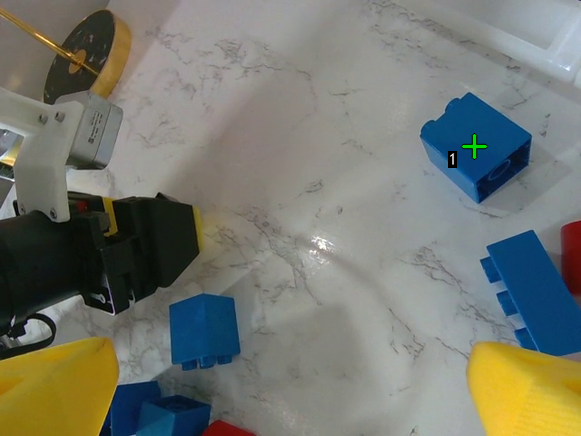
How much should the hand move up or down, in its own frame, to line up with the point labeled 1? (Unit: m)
up by 0.034
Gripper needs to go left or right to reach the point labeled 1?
right
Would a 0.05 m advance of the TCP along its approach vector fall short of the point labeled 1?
Yes.
